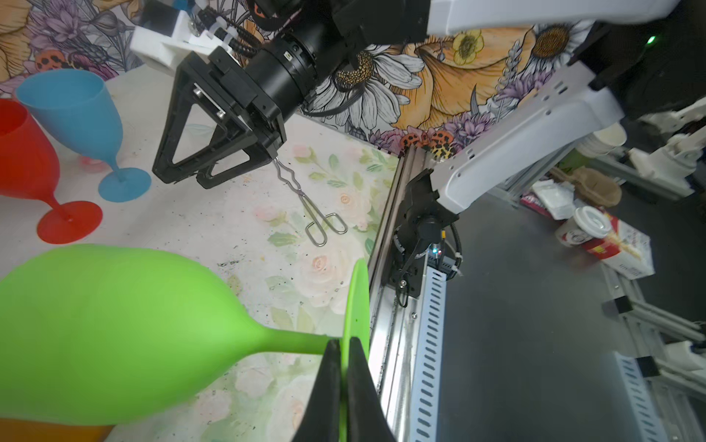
Measured from the camera, point column 521, row 218 is 61.7 centimetres away.
Between point column 639, row 339 and point column 271, row 126, the greater distance from the camera belongs to point column 639, row 339.
The depth of point column 314, row 305 is 39.1 centimetres.
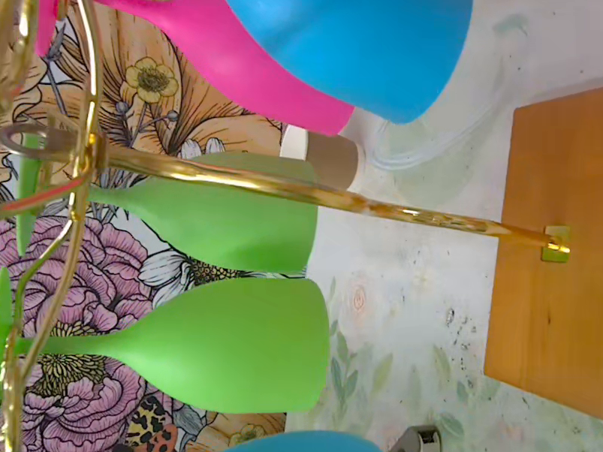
Measured from the camera, point column 350, row 295 is 66.7 centimetres away.
Between point column 422, row 14 and point column 352, row 420, the greater distance from the camera belongs to point column 352, row 420.
The depth of point column 445, row 369 is 46.9 centimetres.
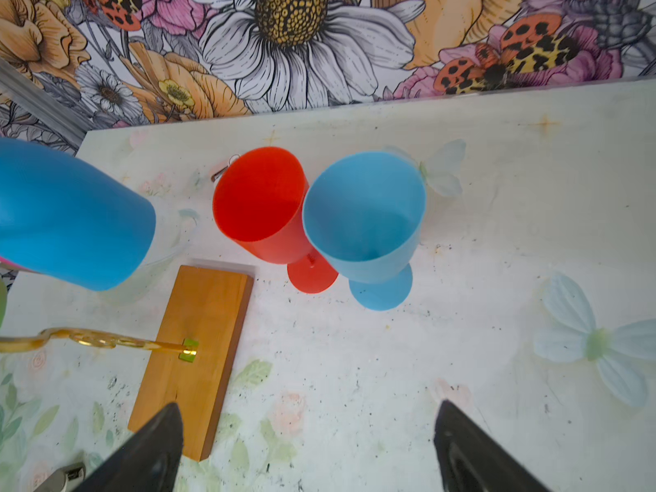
Measured from the camera, point column 502, row 17 is 34.1 centimetres away.
Between point column 405, row 181 and point column 9, row 373, the greater distance from the camera belongs to point column 9, row 373.
The depth of point column 535, row 39 is 35.6 centimetres.
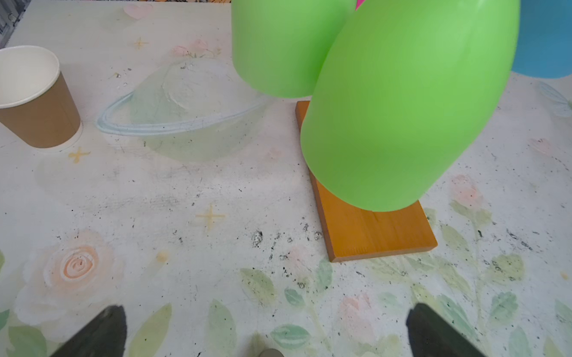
Measured from the camera, point column 316, row 134 is 15.5 centimetres away.
Between point column 221, row 340 and point column 210, row 110, the greater distance from the camera belongs to point column 210, row 110.
The depth of point column 270, row 219 is 34.3 centimetres.
